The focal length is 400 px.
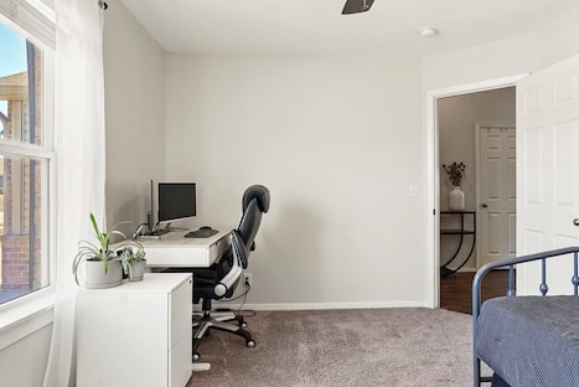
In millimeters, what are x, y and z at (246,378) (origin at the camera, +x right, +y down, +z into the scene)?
(-252, 1087, 2298)

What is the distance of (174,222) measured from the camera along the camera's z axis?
12.0ft

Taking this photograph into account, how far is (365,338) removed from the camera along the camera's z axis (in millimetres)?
2929

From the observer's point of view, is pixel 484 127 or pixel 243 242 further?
pixel 484 127

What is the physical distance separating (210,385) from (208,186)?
6.48 feet

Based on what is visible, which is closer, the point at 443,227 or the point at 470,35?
the point at 470,35

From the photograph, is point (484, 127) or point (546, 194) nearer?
point (546, 194)

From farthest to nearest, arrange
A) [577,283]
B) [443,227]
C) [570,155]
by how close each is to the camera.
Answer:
[443,227] > [570,155] > [577,283]

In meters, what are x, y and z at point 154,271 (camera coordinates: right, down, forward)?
(-0.98, 0.57, 2.96)

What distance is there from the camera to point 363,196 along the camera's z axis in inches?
149

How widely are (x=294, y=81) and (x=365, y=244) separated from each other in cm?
168

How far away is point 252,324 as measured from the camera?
130 inches

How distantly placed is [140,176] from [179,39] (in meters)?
1.23

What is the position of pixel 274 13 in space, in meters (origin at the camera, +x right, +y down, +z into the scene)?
(-0.10, -1.28, 2.98)

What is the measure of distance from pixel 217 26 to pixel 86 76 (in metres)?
1.41

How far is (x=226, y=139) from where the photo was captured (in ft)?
12.6

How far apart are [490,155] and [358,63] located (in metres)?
2.77

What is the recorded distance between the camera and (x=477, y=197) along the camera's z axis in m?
5.42

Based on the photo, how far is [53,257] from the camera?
6.70ft

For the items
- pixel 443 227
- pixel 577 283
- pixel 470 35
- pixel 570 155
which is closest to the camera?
pixel 577 283

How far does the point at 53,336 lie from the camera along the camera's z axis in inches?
72.8

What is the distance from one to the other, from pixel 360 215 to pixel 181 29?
85.8 inches

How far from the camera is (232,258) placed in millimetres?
2778
